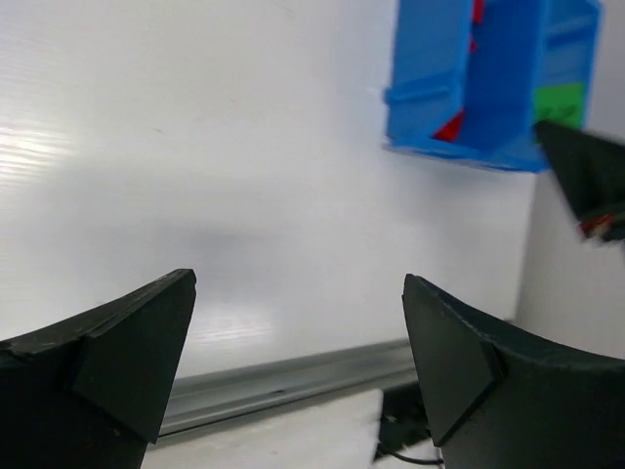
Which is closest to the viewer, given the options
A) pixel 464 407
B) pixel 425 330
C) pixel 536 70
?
pixel 464 407

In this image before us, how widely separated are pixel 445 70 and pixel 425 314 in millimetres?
357

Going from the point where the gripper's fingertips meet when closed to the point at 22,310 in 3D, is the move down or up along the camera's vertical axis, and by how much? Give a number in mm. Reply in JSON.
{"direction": "down", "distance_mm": 41}

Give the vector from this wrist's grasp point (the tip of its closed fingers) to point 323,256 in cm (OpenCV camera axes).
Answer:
(2.0, 0.5, 31.2)

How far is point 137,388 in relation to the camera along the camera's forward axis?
10.3 centimetres

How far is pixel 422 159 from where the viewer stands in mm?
535

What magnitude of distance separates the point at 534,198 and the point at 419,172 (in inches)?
13.13

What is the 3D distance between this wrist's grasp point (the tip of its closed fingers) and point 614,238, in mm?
247

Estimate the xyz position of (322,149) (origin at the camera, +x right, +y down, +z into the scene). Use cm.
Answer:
(1.2, -10.1, 44.1)

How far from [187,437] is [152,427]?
32.8 cm

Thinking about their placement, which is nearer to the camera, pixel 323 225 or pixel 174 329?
pixel 174 329

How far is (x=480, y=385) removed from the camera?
8.1 centimetres

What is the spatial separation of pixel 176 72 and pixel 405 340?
46.2 centimetres

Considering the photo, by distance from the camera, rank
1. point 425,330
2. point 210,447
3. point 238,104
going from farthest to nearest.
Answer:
point 210,447
point 238,104
point 425,330

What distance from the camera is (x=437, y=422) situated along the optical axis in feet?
0.358

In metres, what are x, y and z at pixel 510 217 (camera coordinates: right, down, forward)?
(0.355, -0.037, 0.684)

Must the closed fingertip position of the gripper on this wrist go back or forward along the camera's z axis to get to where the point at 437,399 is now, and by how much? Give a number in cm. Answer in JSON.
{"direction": "back", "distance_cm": 4.1}

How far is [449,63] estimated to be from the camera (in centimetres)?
39.6

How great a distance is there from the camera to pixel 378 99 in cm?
47.6

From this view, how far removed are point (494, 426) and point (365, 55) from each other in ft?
1.508

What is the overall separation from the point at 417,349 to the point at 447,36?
1.263ft

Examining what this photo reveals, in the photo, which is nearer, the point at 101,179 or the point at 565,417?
the point at 565,417

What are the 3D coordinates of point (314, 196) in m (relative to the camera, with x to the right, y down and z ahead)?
(0.003, -0.047, 0.443)

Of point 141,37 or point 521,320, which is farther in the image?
point 521,320

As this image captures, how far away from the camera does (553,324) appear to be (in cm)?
72.3

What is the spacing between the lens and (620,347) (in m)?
0.634

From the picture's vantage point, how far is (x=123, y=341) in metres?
0.095
